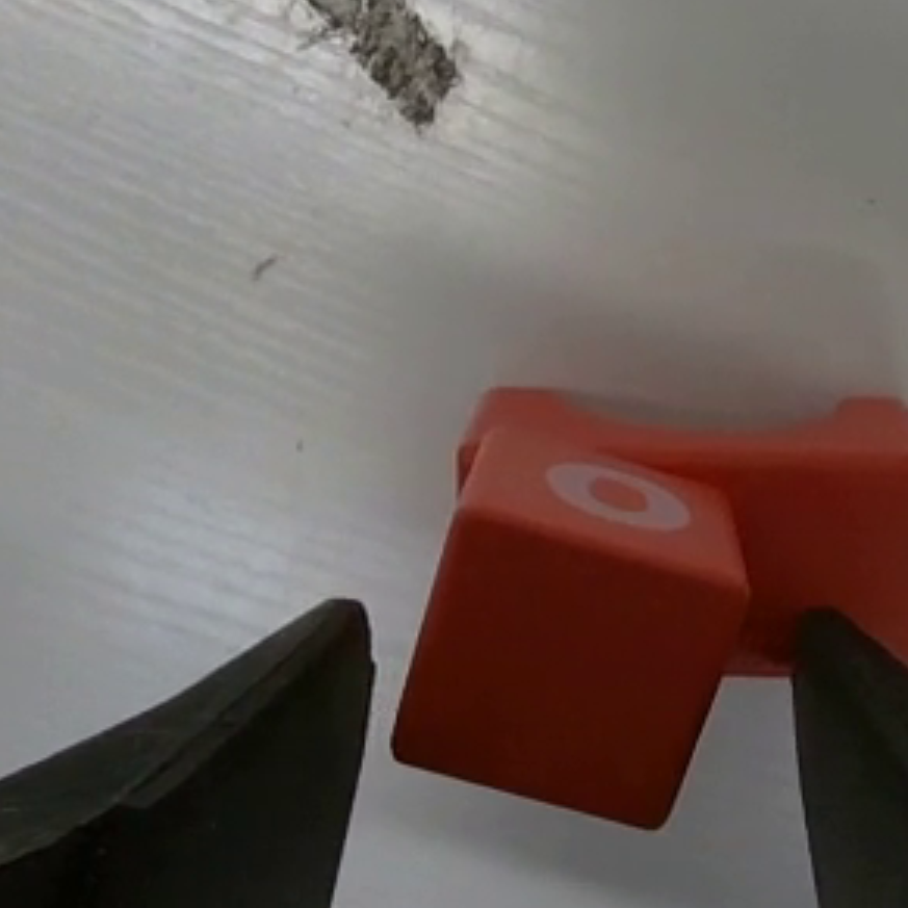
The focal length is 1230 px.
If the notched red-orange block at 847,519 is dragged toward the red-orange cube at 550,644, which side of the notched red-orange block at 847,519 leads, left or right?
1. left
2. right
1
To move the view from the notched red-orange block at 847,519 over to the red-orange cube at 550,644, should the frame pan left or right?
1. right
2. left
2
